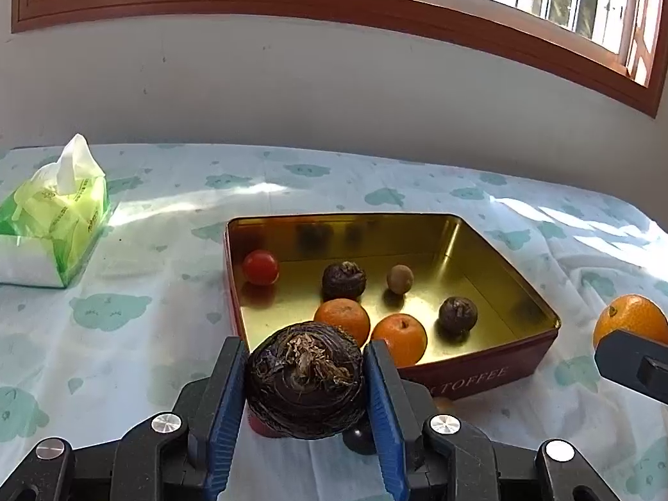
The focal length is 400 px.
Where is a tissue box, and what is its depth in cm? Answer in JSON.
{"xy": [46, 235], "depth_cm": 27.6}
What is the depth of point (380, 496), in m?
0.187
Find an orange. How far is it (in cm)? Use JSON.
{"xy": [633, 319], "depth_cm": 10.8}
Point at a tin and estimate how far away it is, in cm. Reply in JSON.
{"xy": [527, 312], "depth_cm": 29.2}
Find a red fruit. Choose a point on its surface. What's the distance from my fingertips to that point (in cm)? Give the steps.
Where the fingertips would meet: at (303, 349), depth ≈ 13.1 cm
Red fruit: at (261, 267), depth ≈ 32.3 cm
Forward = object depth - fingertip depth = 32.3 - 13.1 = 19.2 cm
Right of the fingertips ≈ -3.5 cm
Down from the fingertips ≈ -1.7 cm
Straight-line distance = √(forward² + right² + down²) = √(19.2² + (-3.5)² + (-1.7)²) = 19.6 cm
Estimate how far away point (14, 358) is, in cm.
22.4
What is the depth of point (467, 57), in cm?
65.6
